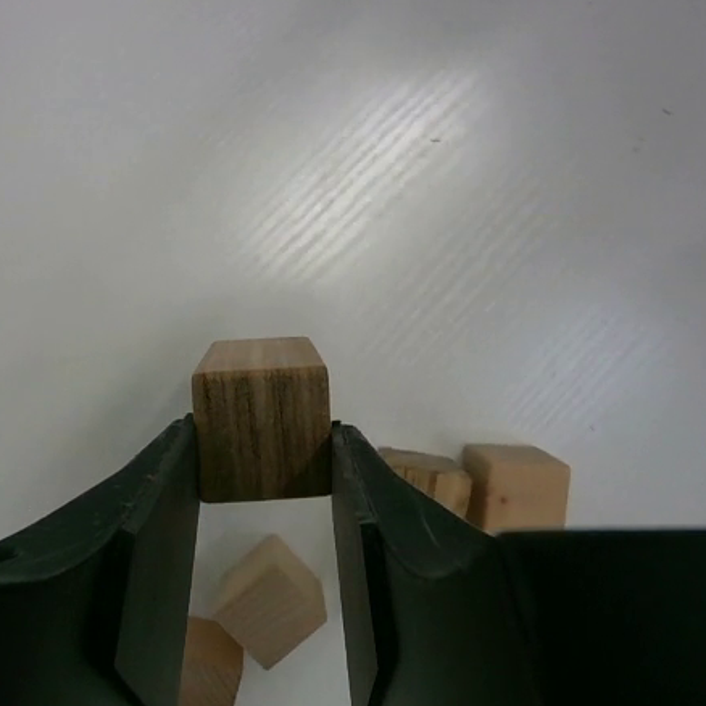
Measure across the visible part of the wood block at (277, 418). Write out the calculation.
Actual span ~ 2.9 cm
Edges: (195, 423), (329, 415)
Span in the image = sqrt((329 - 195)**2 + (423 - 415)**2) = 134 px
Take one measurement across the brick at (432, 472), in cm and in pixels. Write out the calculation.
Actual span ~ 3.2 cm
Edges: (398, 450), (470, 497)
Span in the image = sqrt((470 - 398)**2 + (497 - 450)**2) = 86 px
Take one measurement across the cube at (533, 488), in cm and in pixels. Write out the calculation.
Actual span ~ 3.3 cm
Edges: (473, 488), (568, 488)
Span in the image = 568 - 473 = 95 px
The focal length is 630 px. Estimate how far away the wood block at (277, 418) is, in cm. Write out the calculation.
Depth = focal length * actual span / span in the image = 630 * 2.9 / 134 = 13.6 cm
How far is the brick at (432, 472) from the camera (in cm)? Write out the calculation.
Depth = focal length * actual span / span in the image = 630 * 3.2 / 86 = 23.4 cm
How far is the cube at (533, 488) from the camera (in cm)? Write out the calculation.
Depth = focal length * actual span / span in the image = 630 * 3.3 / 95 = 21.9 cm
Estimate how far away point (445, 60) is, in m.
0.236
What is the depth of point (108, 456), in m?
0.245
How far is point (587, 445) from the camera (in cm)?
25.2
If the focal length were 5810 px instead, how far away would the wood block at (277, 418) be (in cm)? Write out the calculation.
Depth = focal length * actual span / span in the image = 5810 * 2.9 / 134 = 125.7 cm
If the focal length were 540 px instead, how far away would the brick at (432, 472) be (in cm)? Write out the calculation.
Depth = focal length * actual span / span in the image = 540 * 3.2 / 86 = 20.1 cm
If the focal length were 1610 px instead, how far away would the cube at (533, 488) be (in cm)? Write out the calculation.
Depth = focal length * actual span / span in the image = 1610 * 3.3 / 95 = 55.9 cm
